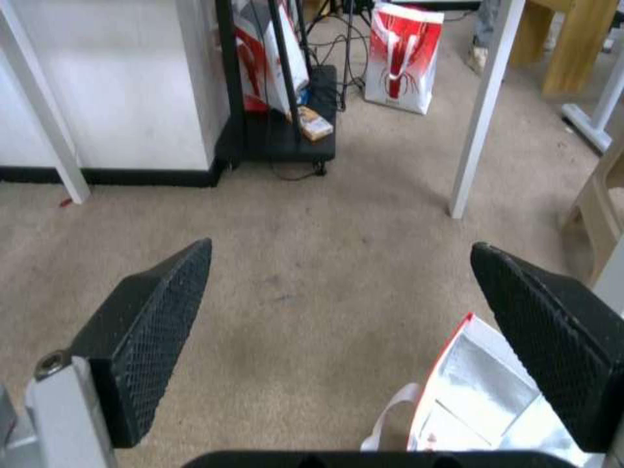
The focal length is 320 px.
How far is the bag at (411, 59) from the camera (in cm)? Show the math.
True size ≈ 28.1 cm
Opposite edges: (369, 53), (435, 63)
Apparent size = √((435 − 369)² + (63 − 53)²) = 67 px
Distance = focal length × true size ÷ apparent size = 320 × 28.1 ÷ 67 = 134.2 cm
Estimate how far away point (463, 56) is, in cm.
190.6
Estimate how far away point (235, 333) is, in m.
0.72
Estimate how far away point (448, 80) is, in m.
1.67
